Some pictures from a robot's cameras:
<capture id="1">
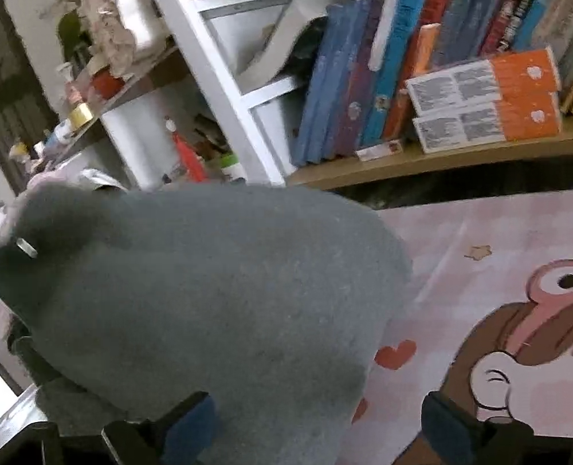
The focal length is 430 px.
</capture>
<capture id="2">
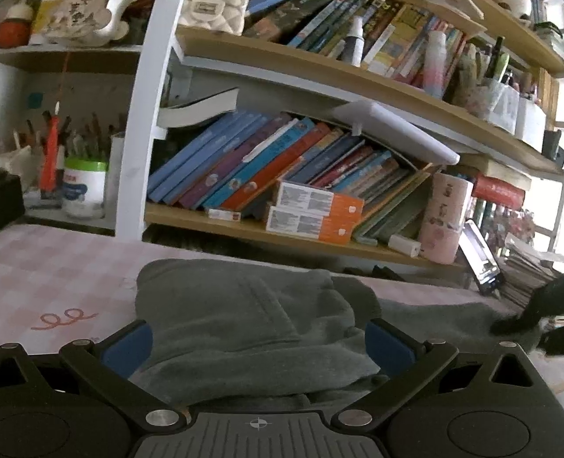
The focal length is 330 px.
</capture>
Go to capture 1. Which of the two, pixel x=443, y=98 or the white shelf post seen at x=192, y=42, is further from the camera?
the white shelf post seen at x=192, y=42
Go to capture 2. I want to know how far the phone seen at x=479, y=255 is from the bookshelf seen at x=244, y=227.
roughly 478 mm
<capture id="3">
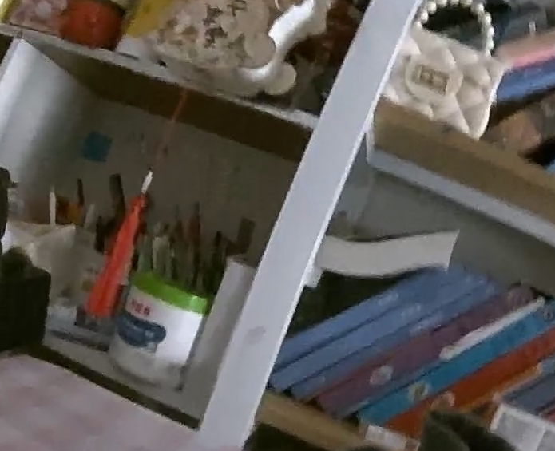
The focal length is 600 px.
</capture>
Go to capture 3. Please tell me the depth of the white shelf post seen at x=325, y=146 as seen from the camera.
roughly 498 mm
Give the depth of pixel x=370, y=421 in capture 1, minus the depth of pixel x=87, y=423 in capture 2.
143 mm
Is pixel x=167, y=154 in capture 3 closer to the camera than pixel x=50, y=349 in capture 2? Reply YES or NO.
NO
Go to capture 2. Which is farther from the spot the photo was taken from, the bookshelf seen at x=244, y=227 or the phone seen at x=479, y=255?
the phone
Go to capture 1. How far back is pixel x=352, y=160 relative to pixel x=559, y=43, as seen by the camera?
roughly 206 mm
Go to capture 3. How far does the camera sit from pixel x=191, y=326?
roughly 567 mm
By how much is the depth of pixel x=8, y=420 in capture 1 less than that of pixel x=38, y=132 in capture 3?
344 mm
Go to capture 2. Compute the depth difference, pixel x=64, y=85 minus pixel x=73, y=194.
roughly 145 mm
